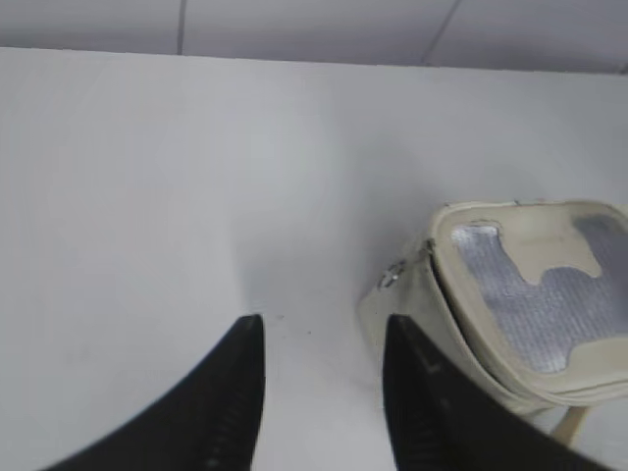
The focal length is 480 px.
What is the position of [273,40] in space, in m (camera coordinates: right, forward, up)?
(-0.058, 0.685, 0.253)

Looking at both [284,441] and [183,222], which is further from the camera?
[183,222]

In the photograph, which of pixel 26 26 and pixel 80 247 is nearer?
pixel 80 247

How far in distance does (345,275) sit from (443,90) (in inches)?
14.50

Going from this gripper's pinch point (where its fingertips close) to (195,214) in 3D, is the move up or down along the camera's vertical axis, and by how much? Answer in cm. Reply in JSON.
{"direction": "up", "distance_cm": 4.0}

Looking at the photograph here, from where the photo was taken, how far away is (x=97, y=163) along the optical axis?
0.475m

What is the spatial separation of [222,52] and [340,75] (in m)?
0.168

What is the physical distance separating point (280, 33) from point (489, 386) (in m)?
0.549

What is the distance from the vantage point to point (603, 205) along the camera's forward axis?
1.284 feet

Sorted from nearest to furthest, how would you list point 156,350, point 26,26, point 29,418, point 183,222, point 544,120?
1. point 29,418
2. point 156,350
3. point 183,222
4. point 26,26
5. point 544,120

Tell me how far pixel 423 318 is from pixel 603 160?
0.521 metres

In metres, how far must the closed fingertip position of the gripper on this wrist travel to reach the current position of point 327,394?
0.297

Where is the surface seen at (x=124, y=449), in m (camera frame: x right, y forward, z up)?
(-0.026, 0.066, -0.031)

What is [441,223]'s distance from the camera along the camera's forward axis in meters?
0.346

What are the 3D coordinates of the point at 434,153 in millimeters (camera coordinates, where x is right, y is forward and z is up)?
(152, 613, 84)

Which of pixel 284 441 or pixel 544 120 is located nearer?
pixel 284 441

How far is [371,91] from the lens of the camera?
2.160 feet

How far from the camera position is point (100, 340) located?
0.377m

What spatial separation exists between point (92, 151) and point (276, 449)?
1.076 feet

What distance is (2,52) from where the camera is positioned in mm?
530

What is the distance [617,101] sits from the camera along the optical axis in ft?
2.658

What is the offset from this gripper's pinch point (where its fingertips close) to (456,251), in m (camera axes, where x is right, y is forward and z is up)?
(0.096, 0.216, 0.013)

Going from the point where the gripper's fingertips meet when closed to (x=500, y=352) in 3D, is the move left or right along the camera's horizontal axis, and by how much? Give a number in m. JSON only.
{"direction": "right", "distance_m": 0.110}

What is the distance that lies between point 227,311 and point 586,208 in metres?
0.305

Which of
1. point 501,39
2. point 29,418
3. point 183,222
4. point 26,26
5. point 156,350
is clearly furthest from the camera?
point 501,39

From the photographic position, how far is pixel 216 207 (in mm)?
478

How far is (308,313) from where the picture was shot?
1.429ft
